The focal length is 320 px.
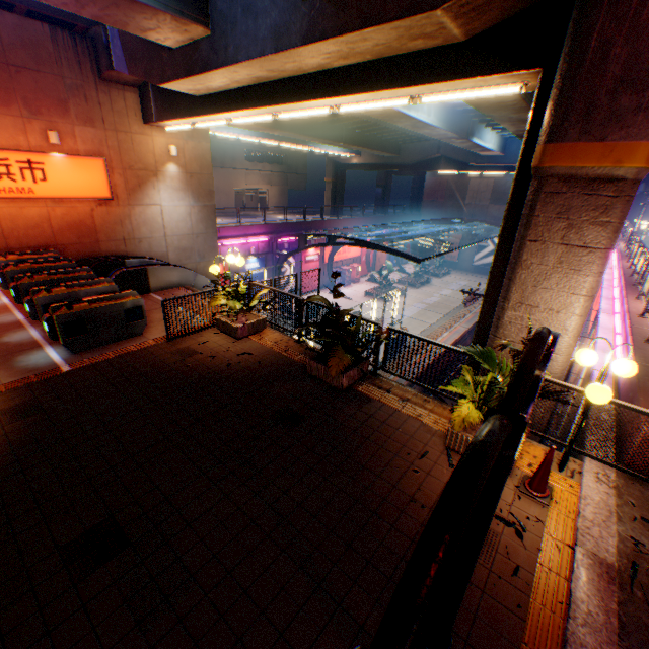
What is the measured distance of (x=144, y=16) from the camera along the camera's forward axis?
7836 millimetres

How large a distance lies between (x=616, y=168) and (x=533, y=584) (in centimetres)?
577

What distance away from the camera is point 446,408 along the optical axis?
6746 millimetres

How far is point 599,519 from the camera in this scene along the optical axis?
4.51m

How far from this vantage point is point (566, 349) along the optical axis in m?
6.00

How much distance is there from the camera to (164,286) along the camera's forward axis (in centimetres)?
1277

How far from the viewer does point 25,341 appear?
8492mm

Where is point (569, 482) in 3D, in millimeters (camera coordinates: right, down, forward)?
(3883, 2500, 5145)

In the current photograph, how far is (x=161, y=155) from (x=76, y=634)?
17.2m

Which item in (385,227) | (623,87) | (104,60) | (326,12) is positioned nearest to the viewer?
(623,87)

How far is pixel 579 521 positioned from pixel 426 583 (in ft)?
17.7

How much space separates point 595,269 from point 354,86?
667 cm

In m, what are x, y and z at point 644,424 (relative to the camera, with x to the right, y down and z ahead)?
(4.91, 1.53, 4.98)

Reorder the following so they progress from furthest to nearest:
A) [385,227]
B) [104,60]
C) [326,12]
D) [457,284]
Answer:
[457,284], [385,227], [104,60], [326,12]

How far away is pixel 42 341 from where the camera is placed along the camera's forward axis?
8.54 m

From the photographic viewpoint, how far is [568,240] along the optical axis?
550 centimetres

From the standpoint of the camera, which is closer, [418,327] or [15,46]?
[15,46]

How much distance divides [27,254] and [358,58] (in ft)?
44.2

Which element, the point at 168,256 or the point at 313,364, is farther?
the point at 168,256

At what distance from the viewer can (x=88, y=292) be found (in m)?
9.37

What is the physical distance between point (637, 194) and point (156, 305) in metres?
68.7

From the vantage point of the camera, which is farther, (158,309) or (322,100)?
(158,309)

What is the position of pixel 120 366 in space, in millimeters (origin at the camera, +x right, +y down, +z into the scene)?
(-4789, 986, 7605)
